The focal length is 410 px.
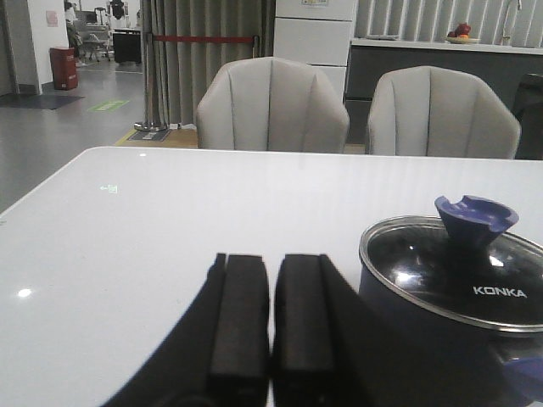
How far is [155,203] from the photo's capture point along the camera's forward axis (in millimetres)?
643

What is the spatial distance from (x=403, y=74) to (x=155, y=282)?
1169 millimetres

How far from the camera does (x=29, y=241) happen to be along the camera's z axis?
517mm

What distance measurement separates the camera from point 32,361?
1.124 feet

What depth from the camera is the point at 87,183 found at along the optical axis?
0.701m

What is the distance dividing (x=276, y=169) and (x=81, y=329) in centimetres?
50.6

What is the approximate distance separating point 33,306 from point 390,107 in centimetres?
116.2

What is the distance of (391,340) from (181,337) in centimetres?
4.0

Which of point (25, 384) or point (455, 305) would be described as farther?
point (25, 384)

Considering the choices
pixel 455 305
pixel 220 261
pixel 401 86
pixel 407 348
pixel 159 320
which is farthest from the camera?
pixel 401 86

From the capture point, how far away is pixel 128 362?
1.137 feet

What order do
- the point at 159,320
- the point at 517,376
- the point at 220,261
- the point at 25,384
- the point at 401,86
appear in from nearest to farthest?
the point at 220,261 → the point at 517,376 → the point at 25,384 → the point at 159,320 → the point at 401,86

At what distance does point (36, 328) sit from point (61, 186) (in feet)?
1.165

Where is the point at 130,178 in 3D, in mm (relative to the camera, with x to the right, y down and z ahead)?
(-249, -11, 733)

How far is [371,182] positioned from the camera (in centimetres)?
77.8

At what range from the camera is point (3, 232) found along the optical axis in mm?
533

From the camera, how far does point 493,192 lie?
757mm

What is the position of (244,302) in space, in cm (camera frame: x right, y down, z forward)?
(-0.6, 2.6, 9.2)

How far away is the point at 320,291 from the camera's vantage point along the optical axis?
99mm

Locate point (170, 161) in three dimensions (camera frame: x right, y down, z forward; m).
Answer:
(-0.202, -0.046, 0.832)

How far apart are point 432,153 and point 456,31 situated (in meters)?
2.459

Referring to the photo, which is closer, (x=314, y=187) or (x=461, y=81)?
(x=314, y=187)

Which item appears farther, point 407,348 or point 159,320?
point 159,320
